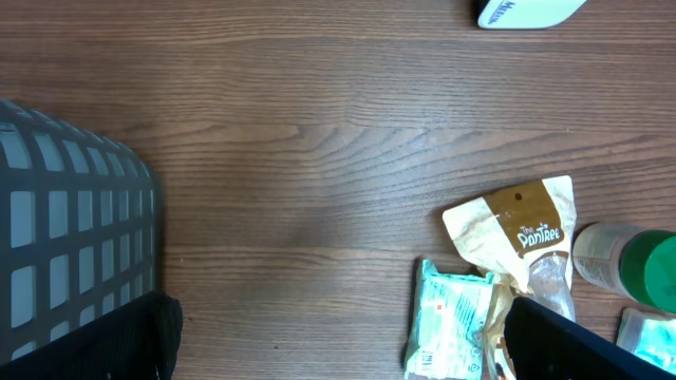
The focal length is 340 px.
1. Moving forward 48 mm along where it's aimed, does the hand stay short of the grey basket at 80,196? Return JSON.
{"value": true}
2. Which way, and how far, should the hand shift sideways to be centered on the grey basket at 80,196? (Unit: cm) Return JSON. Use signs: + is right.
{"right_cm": -15.0}
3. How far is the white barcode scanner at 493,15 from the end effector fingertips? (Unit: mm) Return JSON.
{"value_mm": 333}
